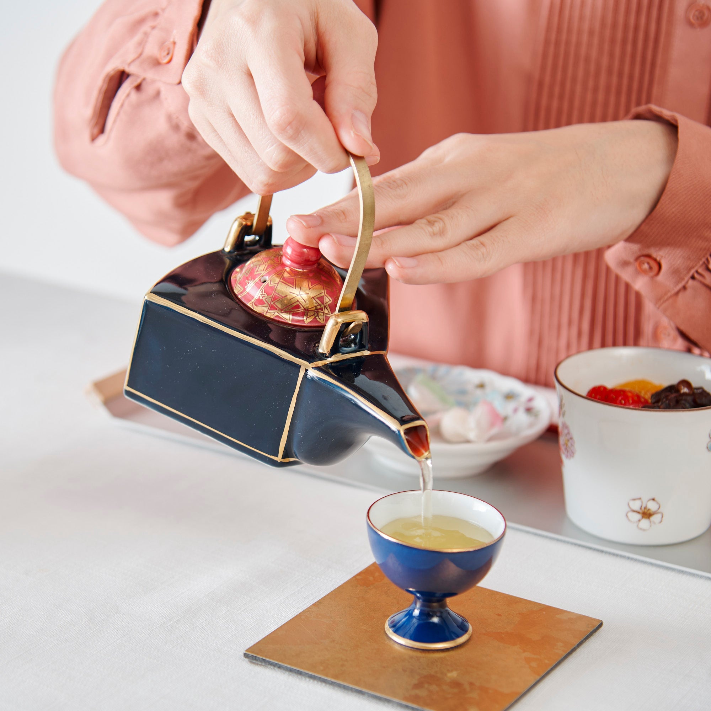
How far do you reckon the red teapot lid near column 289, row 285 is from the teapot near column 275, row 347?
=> Somewhere around 3.4 centimetres.
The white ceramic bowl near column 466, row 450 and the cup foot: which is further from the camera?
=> That's the white ceramic bowl.
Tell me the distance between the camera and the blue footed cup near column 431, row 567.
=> It's 49.4 centimetres away.
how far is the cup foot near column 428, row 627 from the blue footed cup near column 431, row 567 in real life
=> My estimate is 4.3 centimetres.
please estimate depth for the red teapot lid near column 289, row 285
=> Approximately 53.2 centimetres.
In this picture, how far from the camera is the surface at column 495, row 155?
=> Estimated at 62.7 centimetres.
